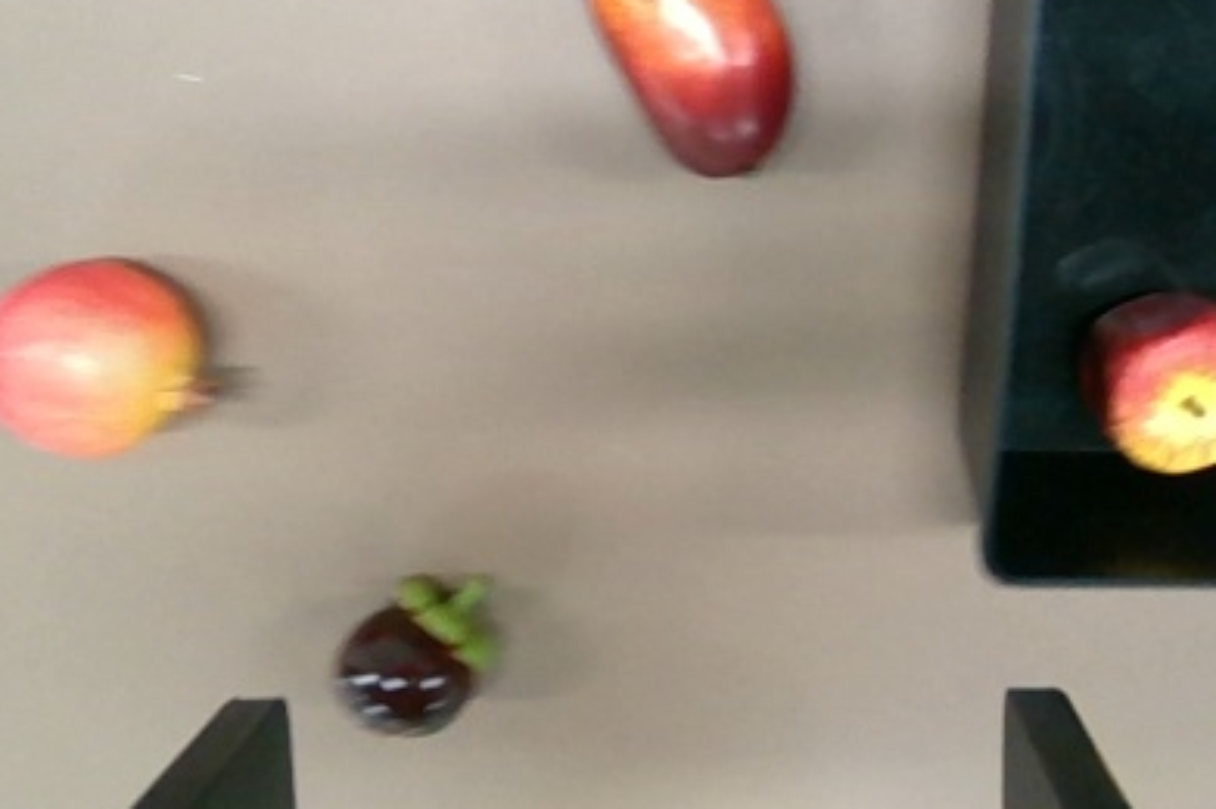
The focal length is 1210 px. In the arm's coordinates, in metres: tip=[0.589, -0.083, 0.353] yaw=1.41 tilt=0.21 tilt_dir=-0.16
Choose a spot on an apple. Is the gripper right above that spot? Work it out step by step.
Apple: pixel (1174, 378)
Where the gripper would land: (703, 184)
Offset right in the image ≈ 0.182 m
Offset up in the image ≈ -0.075 m
Image right, in the arm's axes = (cos(yaw), sin(yaw)) = (cos(1.41), sin(1.41)) = (0.160, 0.987)
Image up, in the arm's axes = (-sin(yaw), cos(yaw)) = (-0.987, 0.160)
Move = offset right × image right + offset up × image up = 0.182 × (0.160, 0.987) + (-0.075) × (-0.987, 0.160) = (0.103, 0.168) m
Target = tip + move = (0.589, -0.083) + (0.103, 0.168) = (0.692, 0.085) m
Distance to move = √(0.103² + 0.168²) = 0.197 m
Lined up (within 0.02 m)? 0.197 ≥ 0.02, so no
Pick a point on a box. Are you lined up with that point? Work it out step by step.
Box: pixel (1195, 88)
Where the gripper would land: (703, 184)
Offset right in the image ≈ 0.206 m
Offset up in the image ≈ 0.028 m
Image right, in the arm's axes = (cos(yaw), sin(yaw)) = (cos(1.41), sin(1.41)) = (0.160, 0.987)
Image up, in the arm's axes = (-sin(yaw), cos(yaw)) = (-0.987, 0.160)
Move = offset right × image right + offset up × image up = 0.206 × (0.160, 0.987) + 0.028 × (-0.987, 0.160) = (0.005, 0.208) m
Target = tip + move = (0.589, -0.083) + (0.005, 0.208) = (0.594, 0.125) m
Distance to move = √(0.005² + 0.208²) = 0.208 m
Lined up (within 0.02 m)? 0.208 ≥ 0.02, so no
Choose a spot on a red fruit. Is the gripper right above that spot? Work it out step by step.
Red fruit: pixel (88, 353)
Where the gripper would land: (703, 184)
Offset right in the image ≈ -0.237 m
Offset up in the image ≈ -0.055 m
Image right, in the arm's axes = (cos(yaw), sin(yaw)) = (cos(1.41), sin(1.41)) = (0.160, 0.987)
Image up, in the arm's axes = (-sin(yaw), cos(yaw)) = (-0.987, 0.160)
Move = offset right × image right + offset up × image up = -0.237 × (0.160, 0.987) + (-0.055) × (-0.987, 0.160) = (0.016, -0.243) m
Target = tip + move = (0.589, -0.083) + (0.016, -0.243) = (0.605, -0.326) m
Distance to move = √(0.016² + (-0.243)²) = 0.244 m
Lined up (within 0.02 m)? 0.244 ≥ 0.02, so no
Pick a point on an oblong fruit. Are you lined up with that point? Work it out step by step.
Oblong fruit: pixel (691, 20)
Where the gripper would land: (703, 184)
Offset right in the image ≈ -0.002 m
Offset up in the image ≈ 0.066 m
Image right, in the arm's axes = (cos(yaw), sin(yaw)) = (cos(1.41), sin(1.41)) = (0.160, 0.987)
Image up, in the arm's axes = (-sin(yaw), cos(yaw)) = (-0.987, 0.160)
Move = offset right × image right + offset up × image up = -0.002 × (0.160, 0.987) + 0.066 × (-0.987, 0.160) = (-0.065, 0.009) m
Target = tip + move = (0.589, -0.083) + (-0.065, 0.009) = (0.524, -0.074) m
Distance to move = √((-0.065)² + 0.009²) = 0.066 m
Lined up (within 0.02 m)? 0.066 ≥ 0.02, so no
